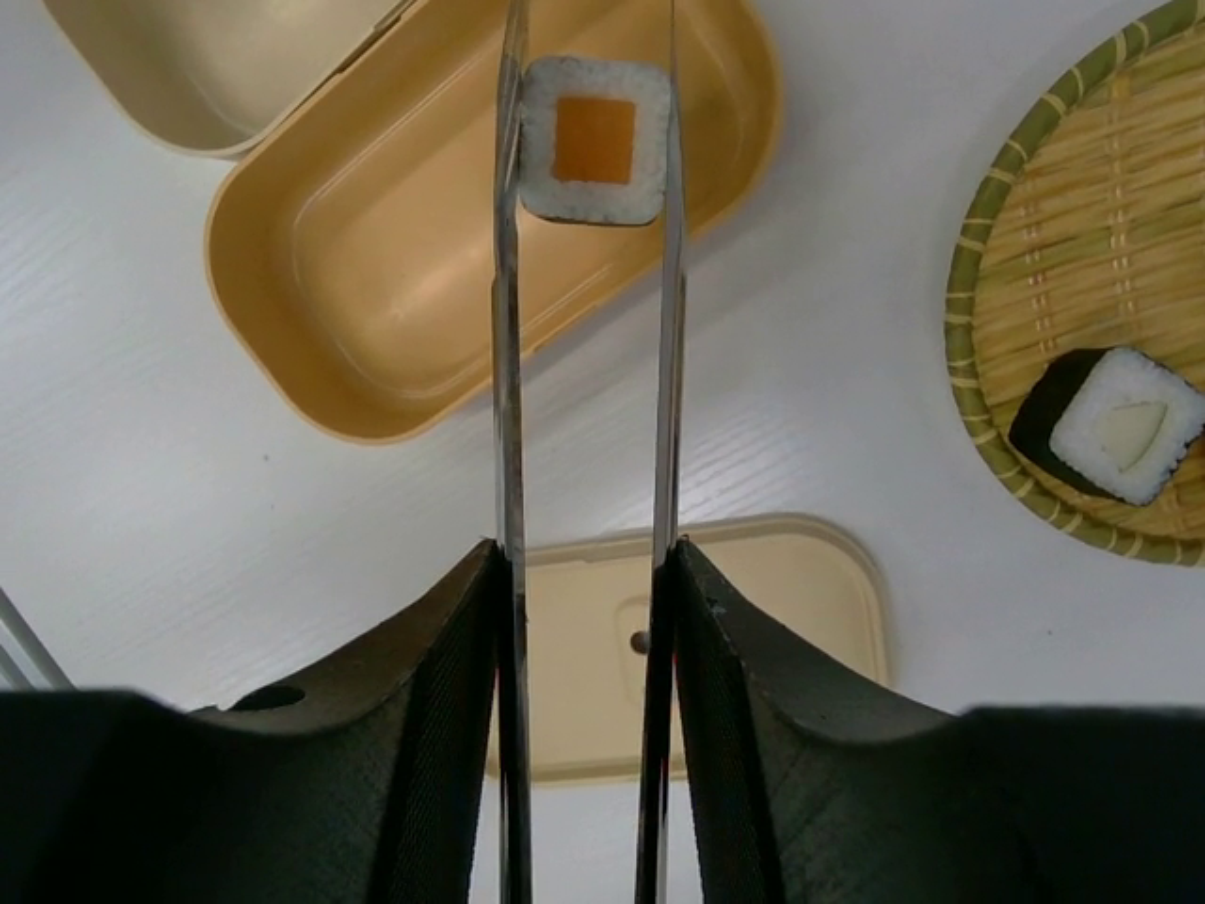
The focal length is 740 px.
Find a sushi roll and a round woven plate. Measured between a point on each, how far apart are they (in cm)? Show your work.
Sushi roll: pixel (1111, 422), depth: about 22.3 cm
Round woven plate: pixel (1081, 245), depth: about 23.3 cm
Gap in the image plane: about 5.7 cm
Depth gap = 23.3 - 22.3 = 1.0 cm
Straight-line distance = sqrt(gap in the image plane^2 + depth gap^2) = sqrt(5.7^2 + 1.0^2) = 5.8 cm
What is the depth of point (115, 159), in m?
0.276
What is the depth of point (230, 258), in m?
0.245
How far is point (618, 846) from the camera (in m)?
0.332
